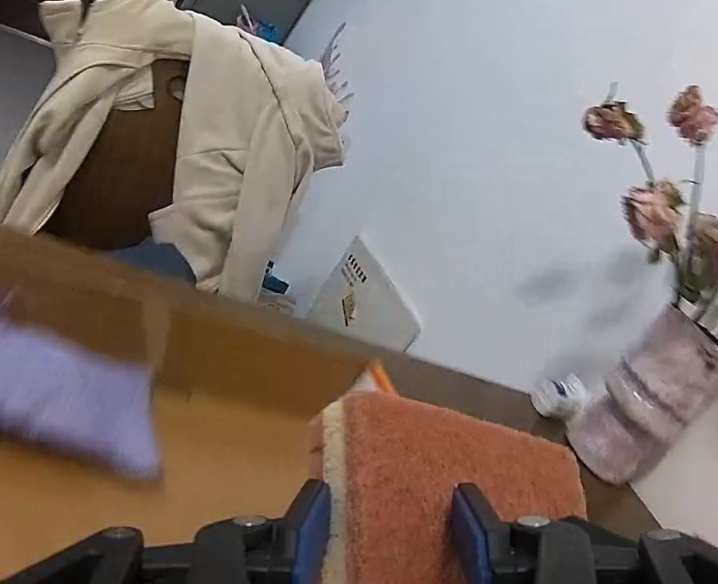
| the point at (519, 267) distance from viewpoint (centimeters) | 111 |
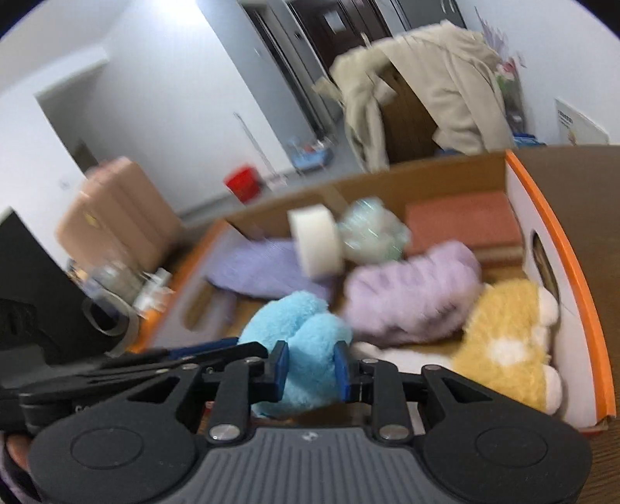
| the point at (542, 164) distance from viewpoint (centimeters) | 25 |
